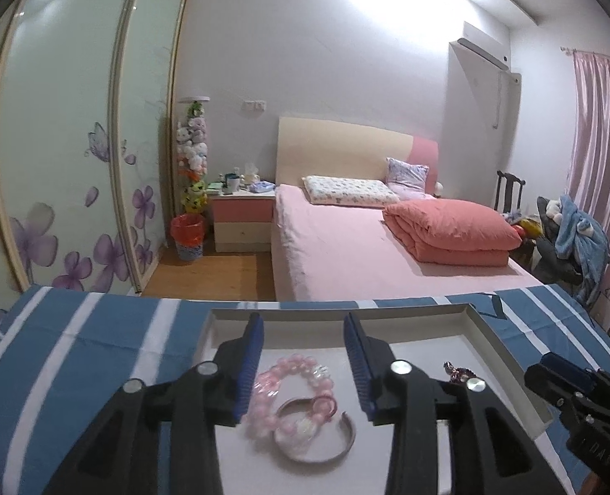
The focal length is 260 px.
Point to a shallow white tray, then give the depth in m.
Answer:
(491, 339), 0.240 m

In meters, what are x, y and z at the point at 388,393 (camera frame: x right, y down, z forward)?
(0.027, 0.046, 0.069)

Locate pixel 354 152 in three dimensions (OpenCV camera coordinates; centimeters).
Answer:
(40.7, -78.9, 200.3)

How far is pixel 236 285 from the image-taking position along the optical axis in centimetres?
157.3

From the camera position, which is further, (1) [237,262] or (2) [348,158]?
(2) [348,158]

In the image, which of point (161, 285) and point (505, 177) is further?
point (505, 177)

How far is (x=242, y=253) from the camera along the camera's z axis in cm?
193.8

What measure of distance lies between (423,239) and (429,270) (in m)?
0.148

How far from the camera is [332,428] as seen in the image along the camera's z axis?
17.4 centimetres

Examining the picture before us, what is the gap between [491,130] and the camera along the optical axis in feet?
6.938

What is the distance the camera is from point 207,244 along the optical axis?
200.5 cm

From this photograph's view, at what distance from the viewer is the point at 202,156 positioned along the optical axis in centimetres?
174.3

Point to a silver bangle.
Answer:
[339,449]

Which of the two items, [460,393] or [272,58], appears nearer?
[460,393]

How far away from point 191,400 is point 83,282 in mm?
1206

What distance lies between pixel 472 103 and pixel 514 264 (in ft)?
5.982

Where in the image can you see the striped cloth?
(74, 361)

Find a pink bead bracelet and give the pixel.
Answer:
(289, 378)

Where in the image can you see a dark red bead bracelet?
(459, 371)

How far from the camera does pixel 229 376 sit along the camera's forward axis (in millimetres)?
74

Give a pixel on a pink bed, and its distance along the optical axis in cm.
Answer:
(368, 243), 126.0 cm

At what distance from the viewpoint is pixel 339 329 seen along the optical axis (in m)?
0.270

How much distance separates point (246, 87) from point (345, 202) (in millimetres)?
1202
